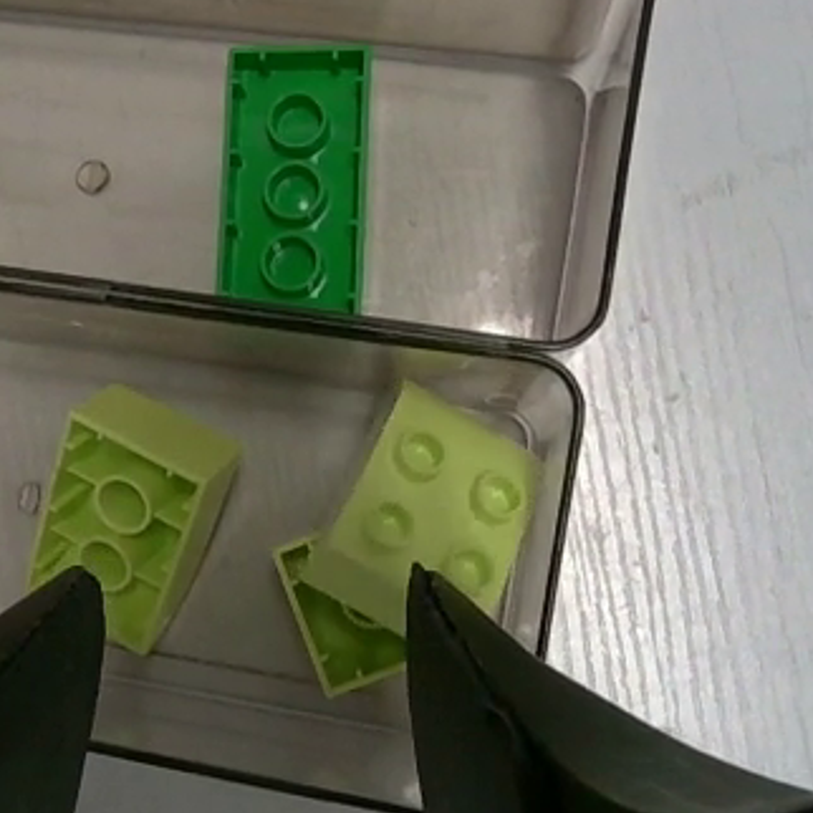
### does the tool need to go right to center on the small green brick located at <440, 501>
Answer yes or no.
Yes

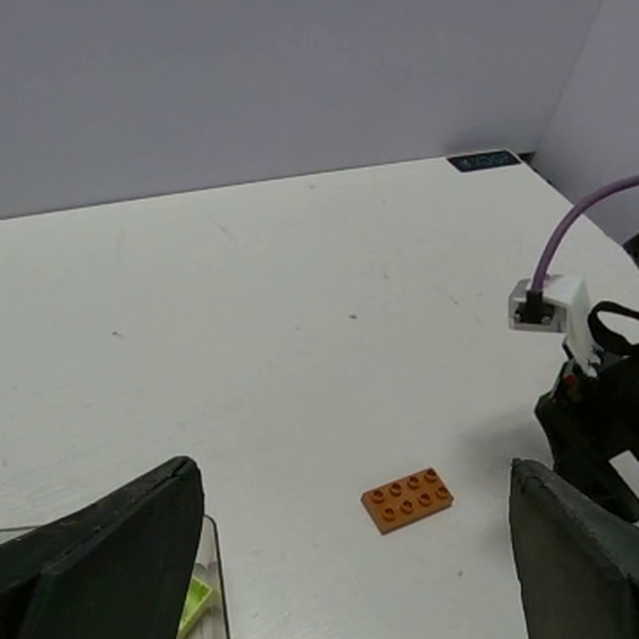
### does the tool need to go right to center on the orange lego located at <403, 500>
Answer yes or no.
Yes

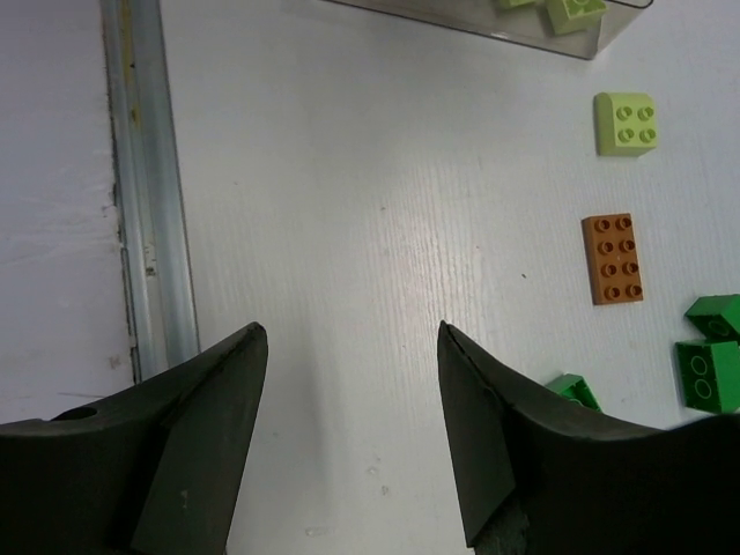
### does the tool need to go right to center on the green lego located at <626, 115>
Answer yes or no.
Yes

